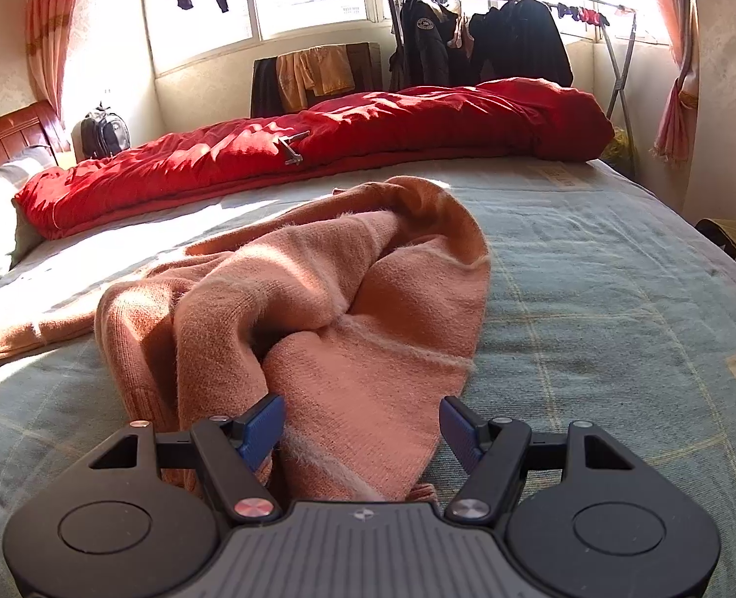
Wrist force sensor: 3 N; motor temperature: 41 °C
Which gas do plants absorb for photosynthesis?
Carbon dioxide

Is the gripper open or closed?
The gripper is open.

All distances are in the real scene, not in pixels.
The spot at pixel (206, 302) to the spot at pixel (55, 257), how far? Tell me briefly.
Best guess: 0.879 m.

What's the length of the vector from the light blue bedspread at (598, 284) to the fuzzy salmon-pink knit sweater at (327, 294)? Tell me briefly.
Roughly 0.278 m in a straight line.

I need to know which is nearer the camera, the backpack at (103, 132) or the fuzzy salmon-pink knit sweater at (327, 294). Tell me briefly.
The fuzzy salmon-pink knit sweater is the nearer one.

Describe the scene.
A fuzzy salmon-pink knit garment lies crumpled on a bed with a blue-green plaid cover, in front of a gripper. A red quilt is bundled along the far side of the bed. Behind it, clothes hang near bright windows, with a dark backpack to the left.

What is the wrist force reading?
3 N

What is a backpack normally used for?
Carrying belongings

